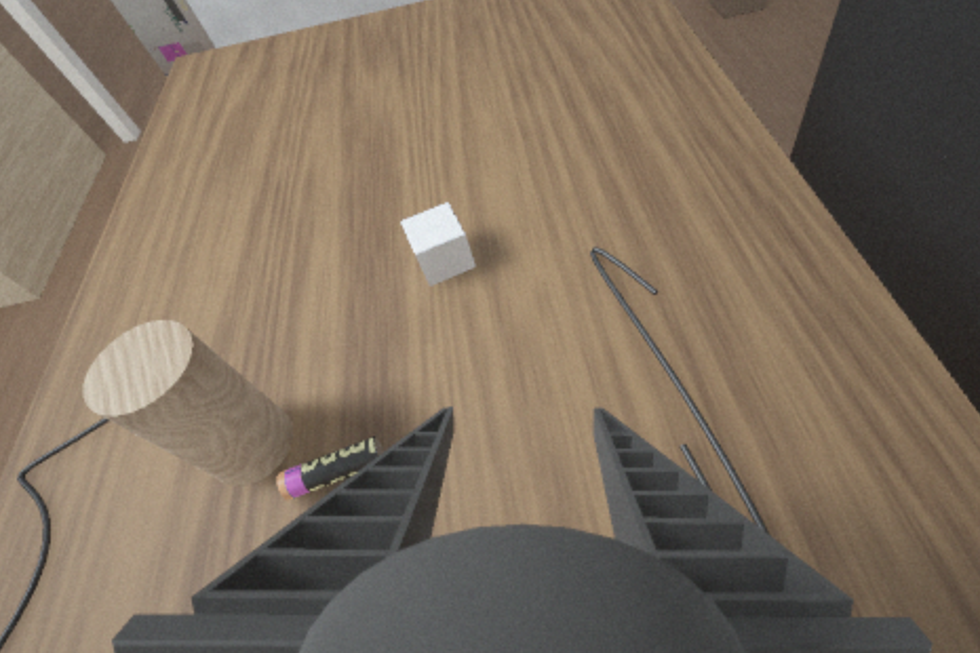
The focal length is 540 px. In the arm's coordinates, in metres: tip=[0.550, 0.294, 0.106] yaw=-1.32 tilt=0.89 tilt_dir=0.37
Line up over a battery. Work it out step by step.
Battery: pixel (327, 468)
Going straight down, the gripper lands at: (551, 501)
Error right in the image ~ -0.109 m
Error up in the image ~ 0.015 m
Image right, in the arm's axes = (cos(yaw), sin(yaw)) = (cos(-1.32), sin(-1.32)) = (0.248, -0.969)
Image up, in the arm's axes = (-sin(yaw), cos(yaw)) = (0.969, 0.248)
Move = error right * image right + error up * image up = -0.109 * (0.248, -0.969) + 0.015 * (0.969, 0.248) = (-0.012, 0.109) m
New position = tip + move = (0.550, 0.294) + (-0.012, 0.109) = (0.538, 0.403) m
Length of the move = sqrt((-0.012)**2 + 0.109**2) = 0.110 m
Already lined up (within 0.02 m)? 0.110 >= 0.02, so no
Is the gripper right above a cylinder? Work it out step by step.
Cylinder: pixel (188, 403)
Going straight down, the gripper lands at: (551, 501)
Error right in the image ~ -0.144 m
Error up in the image ~ 0.023 m
Image right, in the arm's axes = (cos(yaw), sin(yaw)) = (cos(-1.32), sin(-1.32)) = (0.248, -0.969)
Image up, in the arm's axes = (-sin(yaw), cos(yaw)) = (0.969, 0.248)
Move = error right * image right + error up * image up = -0.144 * (0.248, -0.969) + 0.023 * (0.969, 0.248) = (-0.013, 0.145) m
New position = tip + move = (0.550, 0.294) + (-0.013, 0.145) = (0.537, 0.439) m
Length of the move = sqrt((-0.013)**2 + 0.145**2) = 0.146 m
Lined up (within 0.02 m)? 0.146 >= 0.02, so no
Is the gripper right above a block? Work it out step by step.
Block: pixel (439, 243)
Going straight down, the gripper lands at: (551, 501)
Error right in the image ~ -0.061 m
Error up in the image ~ 0.142 m
Image right, in the arm's axes = (cos(yaw), sin(yaw)) = (cos(-1.32), sin(-1.32)) = (0.248, -0.969)
Image up, in the arm's axes = (-sin(yaw), cos(yaw)) = (0.969, 0.248)
Move = error right * image right + error up * image up = -0.061 * (0.248, -0.969) + 0.142 * (0.969, 0.248) = (0.122, 0.094) m
New position = tip + move = (0.550, 0.294) + (0.122, 0.094) = (0.672, 0.388) m
Length of the move = sqrt(0.122**2 + 0.094**2) = 0.154 m
Lined up (within 0.02 m)? 0.154 >= 0.02, so no
